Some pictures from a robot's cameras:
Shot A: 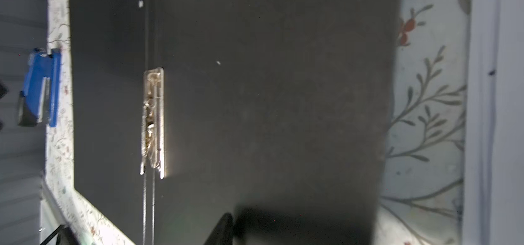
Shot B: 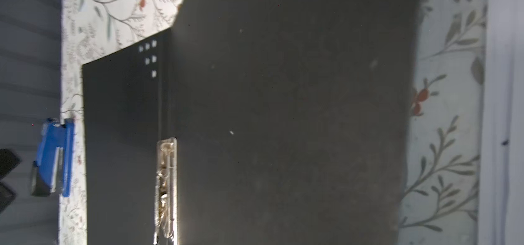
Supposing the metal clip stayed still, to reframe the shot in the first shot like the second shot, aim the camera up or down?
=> Up
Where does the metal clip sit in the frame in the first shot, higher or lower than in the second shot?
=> Higher
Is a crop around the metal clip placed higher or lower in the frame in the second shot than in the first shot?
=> Lower
